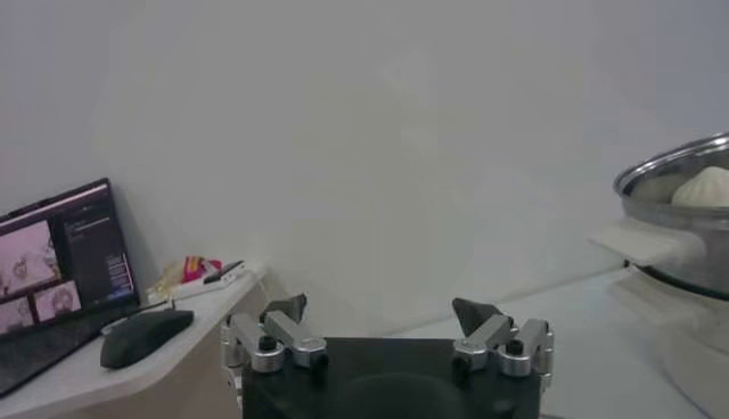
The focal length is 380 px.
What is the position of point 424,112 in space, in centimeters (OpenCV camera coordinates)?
(9.7, -16.7, 63.1)

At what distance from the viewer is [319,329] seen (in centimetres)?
72.0

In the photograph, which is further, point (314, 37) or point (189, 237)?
point (189, 237)

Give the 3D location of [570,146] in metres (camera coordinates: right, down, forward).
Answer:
(0.337, -0.107, 0.616)

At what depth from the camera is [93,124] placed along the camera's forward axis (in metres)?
0.703

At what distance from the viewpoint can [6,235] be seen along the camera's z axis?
0.752 metres

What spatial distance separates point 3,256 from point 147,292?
0.357 m

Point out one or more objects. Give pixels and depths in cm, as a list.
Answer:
- laptop (62, 268): 73.1 cm

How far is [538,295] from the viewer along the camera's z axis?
2.135 feet

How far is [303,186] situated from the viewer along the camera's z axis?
0.677 metres

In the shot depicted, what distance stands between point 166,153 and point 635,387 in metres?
0.788

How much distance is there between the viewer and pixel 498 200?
64.4 centimetres

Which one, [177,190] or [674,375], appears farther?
[177,190]

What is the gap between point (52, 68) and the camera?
0.692 metres

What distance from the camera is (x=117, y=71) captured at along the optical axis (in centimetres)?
67.8

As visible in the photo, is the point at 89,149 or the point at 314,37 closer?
the point at 314,37

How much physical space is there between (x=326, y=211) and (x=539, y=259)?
1.266ft
